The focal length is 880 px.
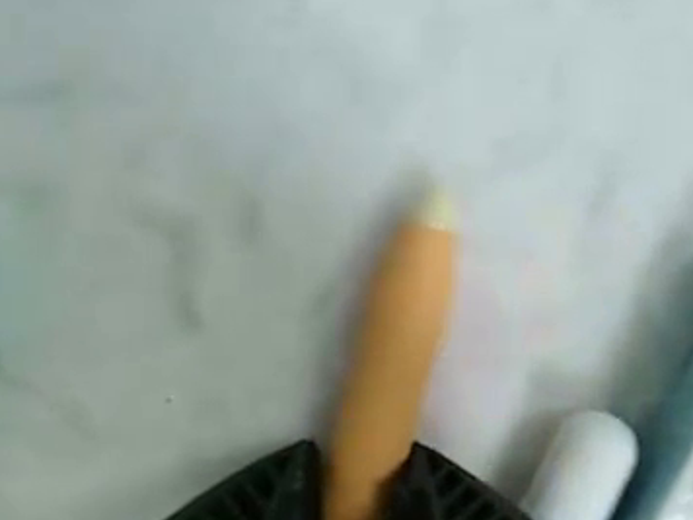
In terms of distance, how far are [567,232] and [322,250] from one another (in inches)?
1.35

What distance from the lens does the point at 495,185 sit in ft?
0.40

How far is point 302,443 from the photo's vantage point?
0.12 m

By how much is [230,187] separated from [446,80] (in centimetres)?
3.3

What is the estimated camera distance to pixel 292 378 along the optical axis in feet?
0.41

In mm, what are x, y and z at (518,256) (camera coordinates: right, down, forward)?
(24, -1, 121)

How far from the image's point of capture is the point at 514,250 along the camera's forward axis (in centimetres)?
12.1

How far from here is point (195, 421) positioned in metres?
0.13

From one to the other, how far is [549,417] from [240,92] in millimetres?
63

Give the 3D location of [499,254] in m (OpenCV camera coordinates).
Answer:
(0.021, -0.001, 0.122)

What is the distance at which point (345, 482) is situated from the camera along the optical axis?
0.391 ft

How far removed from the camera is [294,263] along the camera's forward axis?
0.408 ft

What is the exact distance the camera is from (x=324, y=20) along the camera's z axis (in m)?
0.12

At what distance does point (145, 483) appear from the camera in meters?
0.13

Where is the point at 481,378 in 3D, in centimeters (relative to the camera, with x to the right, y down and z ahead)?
(1.9, 1.7, 12.3)

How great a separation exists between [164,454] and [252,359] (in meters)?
0.02

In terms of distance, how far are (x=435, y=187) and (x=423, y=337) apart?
2.1cm
